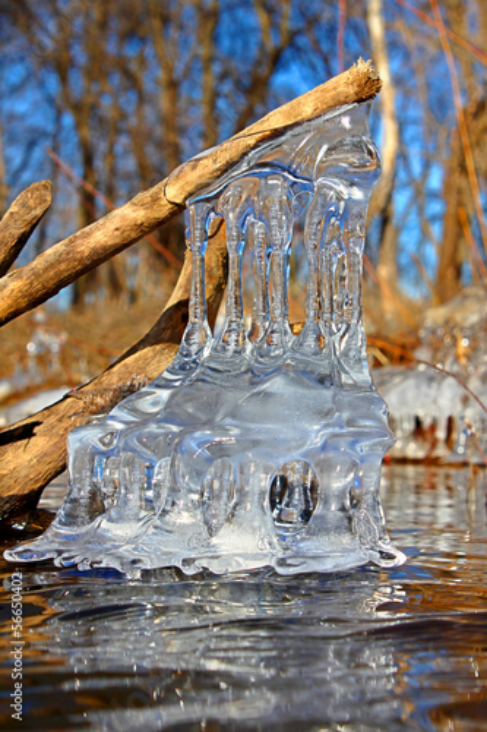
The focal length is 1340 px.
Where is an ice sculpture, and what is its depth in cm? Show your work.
Location: (252, 394)
Edges: (186, 570), (361, 109)
Apparent span = sqrt((361 - 186)^2 + (570 - 109)^2) = 493 px
Physical span ≈ 31.8 cm
Depth = focal length * physical span / apparent span = 1340 * 31.8 / 493 = 86.4 cm
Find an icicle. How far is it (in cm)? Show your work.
Location: (259, 280)
Edges: (258, 221), (259, 340)
Apparent span = sqrt((259 - 258)^2 + (340 - 221)^2) = 119 px
Physical span ≈ 7.8 cm
Depth = focal length * physical span / apparent span = 1340 * 7.8 / 119 = 87.8 cm
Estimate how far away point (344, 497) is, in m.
0.83
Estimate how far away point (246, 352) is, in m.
0.89
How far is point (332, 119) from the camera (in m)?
0.85
